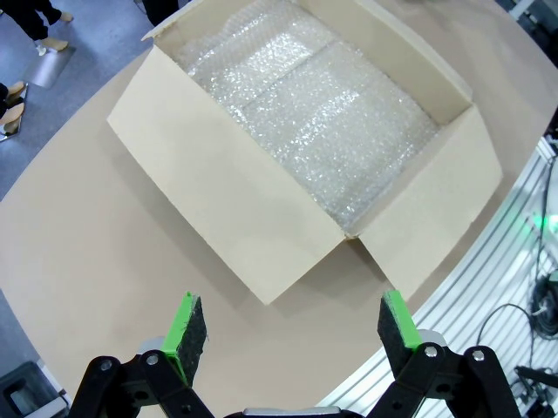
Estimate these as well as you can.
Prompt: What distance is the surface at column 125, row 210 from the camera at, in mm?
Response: 421

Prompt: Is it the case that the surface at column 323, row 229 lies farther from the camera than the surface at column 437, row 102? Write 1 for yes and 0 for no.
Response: 0

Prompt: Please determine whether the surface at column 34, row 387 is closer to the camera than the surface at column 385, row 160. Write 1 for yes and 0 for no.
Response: 0

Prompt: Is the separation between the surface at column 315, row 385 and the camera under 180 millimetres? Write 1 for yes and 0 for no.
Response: 0

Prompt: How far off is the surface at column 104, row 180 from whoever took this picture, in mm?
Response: 426

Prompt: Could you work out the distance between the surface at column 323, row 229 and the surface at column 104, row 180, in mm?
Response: 332

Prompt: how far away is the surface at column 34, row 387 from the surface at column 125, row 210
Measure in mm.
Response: 1501

